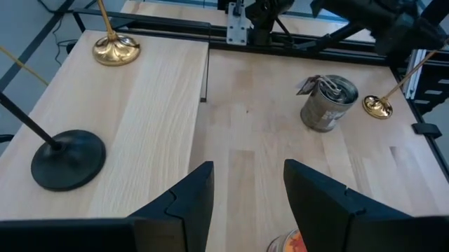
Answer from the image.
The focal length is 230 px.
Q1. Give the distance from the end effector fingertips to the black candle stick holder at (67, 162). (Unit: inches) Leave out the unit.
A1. 8.0

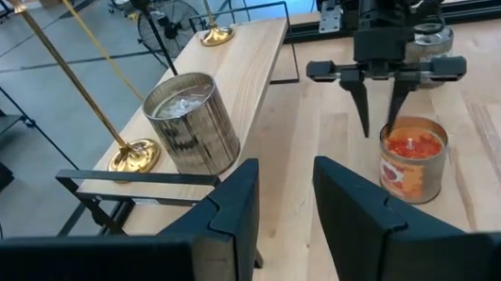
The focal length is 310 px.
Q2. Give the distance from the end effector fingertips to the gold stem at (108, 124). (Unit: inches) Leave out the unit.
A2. 12.4

